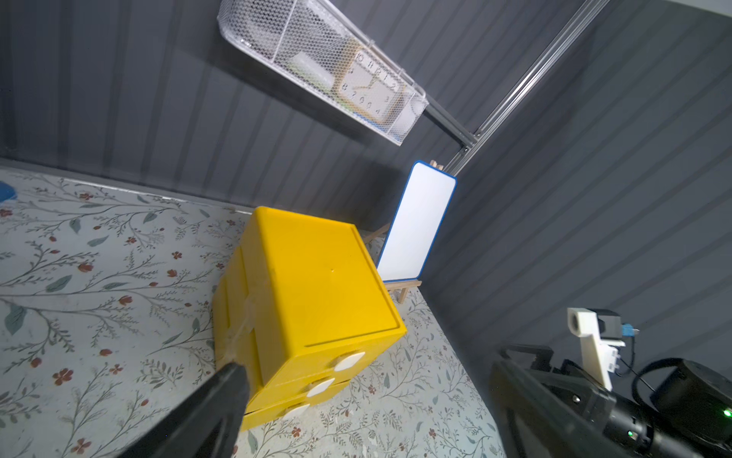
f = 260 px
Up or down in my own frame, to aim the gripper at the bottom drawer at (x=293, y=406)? down
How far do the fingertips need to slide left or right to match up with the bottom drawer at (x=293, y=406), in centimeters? left: 10.5 cm
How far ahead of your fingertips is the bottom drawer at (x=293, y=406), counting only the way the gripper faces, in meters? around 0.165 m
